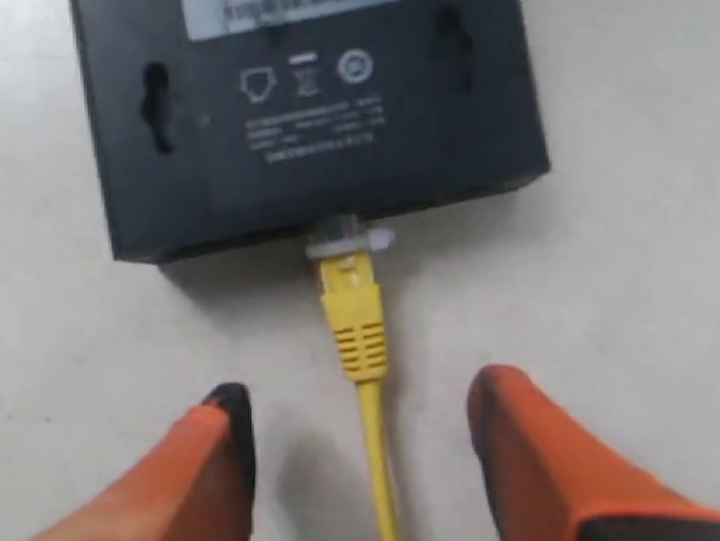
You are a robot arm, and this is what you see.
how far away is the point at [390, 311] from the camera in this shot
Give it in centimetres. 13.7 cm
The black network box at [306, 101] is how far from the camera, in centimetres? 11.2 cm
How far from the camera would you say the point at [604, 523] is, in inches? 2.7 in
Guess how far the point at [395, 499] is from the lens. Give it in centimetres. 13.7 cm
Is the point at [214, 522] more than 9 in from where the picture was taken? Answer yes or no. no
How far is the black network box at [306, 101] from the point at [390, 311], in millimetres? 49 mm
